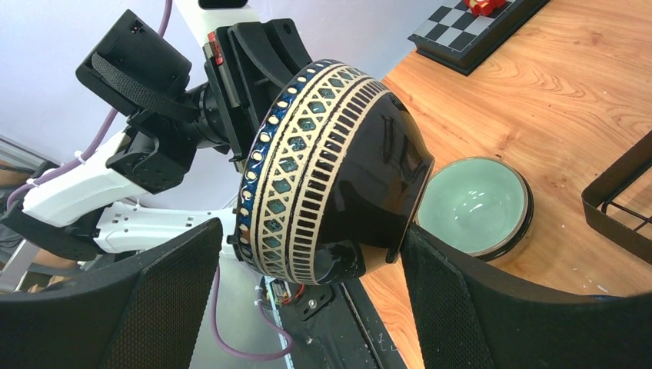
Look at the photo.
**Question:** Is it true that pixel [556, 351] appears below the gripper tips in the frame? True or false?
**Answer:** True.

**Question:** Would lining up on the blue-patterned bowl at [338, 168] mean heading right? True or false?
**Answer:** True

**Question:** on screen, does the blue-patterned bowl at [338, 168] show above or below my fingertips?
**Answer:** In the picture, the blue-patterned bowl at [338, 168] is above the fingertips.

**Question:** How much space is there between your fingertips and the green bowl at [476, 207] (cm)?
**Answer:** 30.5 centimeters, roughly.

